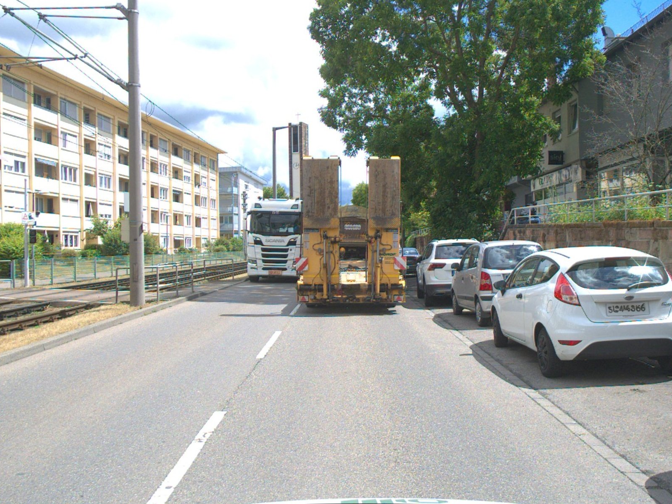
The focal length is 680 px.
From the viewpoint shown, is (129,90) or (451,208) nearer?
(129,90)

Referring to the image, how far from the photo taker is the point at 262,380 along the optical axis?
7975mm

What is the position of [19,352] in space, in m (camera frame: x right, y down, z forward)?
(-4.73, 1.43, 10.31)

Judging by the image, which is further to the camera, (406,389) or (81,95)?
(81,95)

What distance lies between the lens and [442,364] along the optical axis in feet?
29.2

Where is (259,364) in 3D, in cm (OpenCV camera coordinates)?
(-101, 141, 898)

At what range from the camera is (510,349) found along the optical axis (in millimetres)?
10215

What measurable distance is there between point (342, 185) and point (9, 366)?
8.46m

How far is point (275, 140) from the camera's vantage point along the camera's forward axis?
4850 cm

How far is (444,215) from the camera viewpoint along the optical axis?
2619cm

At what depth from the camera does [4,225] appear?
48.5 meters

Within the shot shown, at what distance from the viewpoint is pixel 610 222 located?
12146 millimetres

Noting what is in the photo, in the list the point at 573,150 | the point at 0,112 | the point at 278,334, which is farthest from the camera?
the point at 0,112

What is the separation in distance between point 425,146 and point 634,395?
21.1 m

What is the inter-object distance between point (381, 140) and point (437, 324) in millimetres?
14517

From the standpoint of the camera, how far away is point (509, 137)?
24216mm

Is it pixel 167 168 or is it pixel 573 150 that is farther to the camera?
pixel 167 168

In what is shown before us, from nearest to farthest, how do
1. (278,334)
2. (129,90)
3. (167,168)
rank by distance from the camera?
(278,334), (129,90), (167,168)

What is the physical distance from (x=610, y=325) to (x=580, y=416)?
158 cm

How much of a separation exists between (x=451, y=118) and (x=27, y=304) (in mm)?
15115

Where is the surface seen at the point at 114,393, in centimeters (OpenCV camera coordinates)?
(-234, 143, 728)

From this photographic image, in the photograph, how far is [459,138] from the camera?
78.9ft

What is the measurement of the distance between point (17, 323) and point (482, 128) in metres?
16.3
